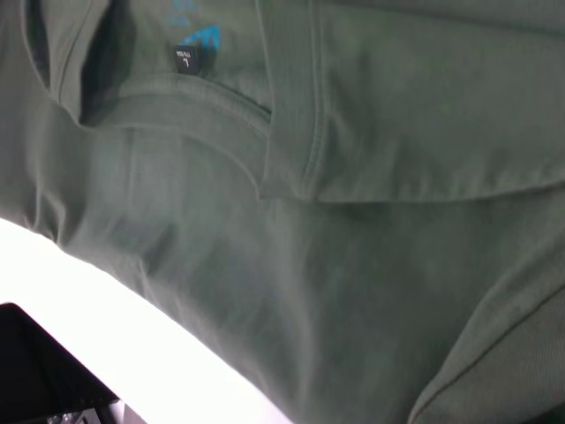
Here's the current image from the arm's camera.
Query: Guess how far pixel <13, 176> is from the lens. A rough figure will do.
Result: About 40 cm from the camera.
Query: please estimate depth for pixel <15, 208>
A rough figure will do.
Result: Close to 40 cm.
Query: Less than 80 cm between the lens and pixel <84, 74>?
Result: Yes
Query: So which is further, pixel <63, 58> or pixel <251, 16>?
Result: That would be pixel <63, 58>.
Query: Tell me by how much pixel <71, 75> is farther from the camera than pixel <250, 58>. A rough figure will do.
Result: About 8 cm.
